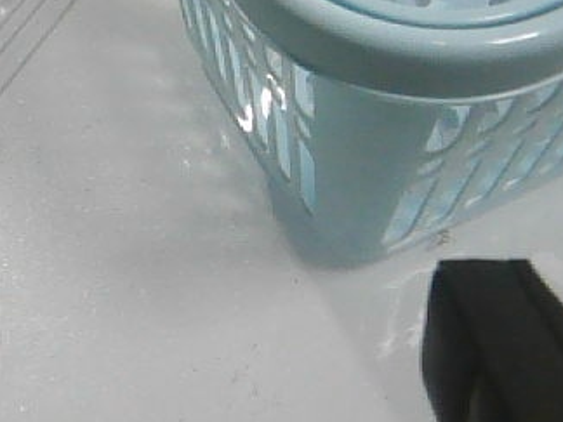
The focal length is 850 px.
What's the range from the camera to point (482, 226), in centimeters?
39.0 centimeters
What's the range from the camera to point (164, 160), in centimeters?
40.0 centimeters
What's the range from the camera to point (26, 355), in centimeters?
35.3 centimeters
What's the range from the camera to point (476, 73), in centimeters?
20.4 centimeters
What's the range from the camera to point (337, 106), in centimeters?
26.3 centimeters
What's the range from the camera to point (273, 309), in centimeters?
36.6 centimeters
